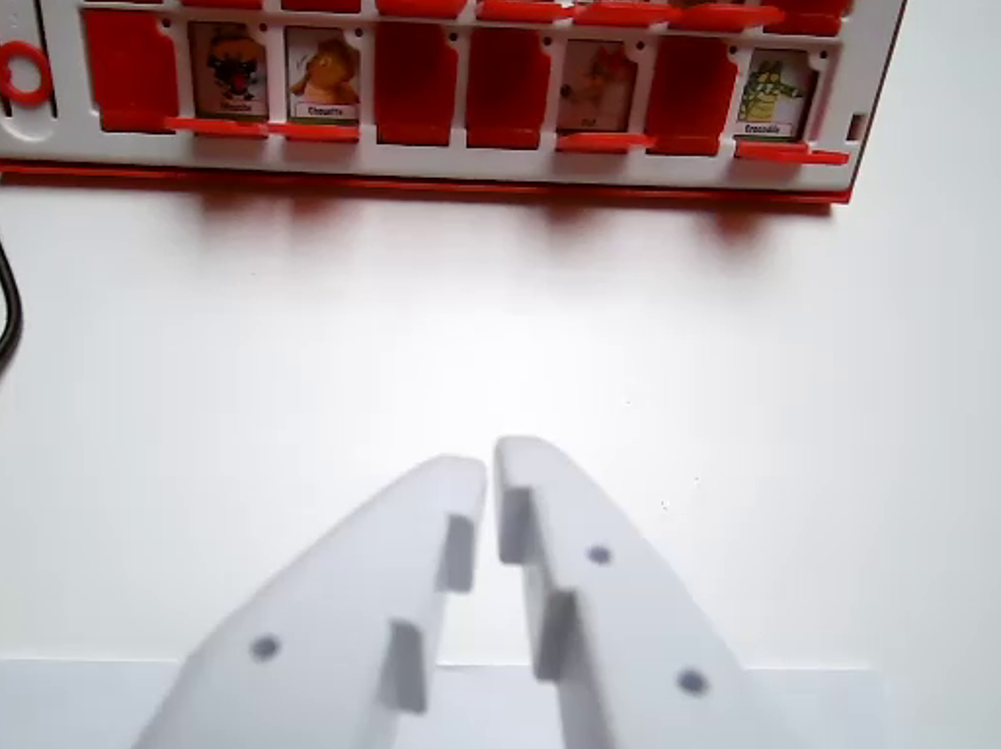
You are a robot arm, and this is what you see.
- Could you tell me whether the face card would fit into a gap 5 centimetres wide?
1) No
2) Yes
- 2
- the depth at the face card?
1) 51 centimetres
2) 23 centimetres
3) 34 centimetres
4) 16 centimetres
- 2
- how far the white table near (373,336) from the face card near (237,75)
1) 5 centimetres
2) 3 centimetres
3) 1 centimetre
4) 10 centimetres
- 4
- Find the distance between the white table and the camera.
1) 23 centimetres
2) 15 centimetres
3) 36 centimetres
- 1
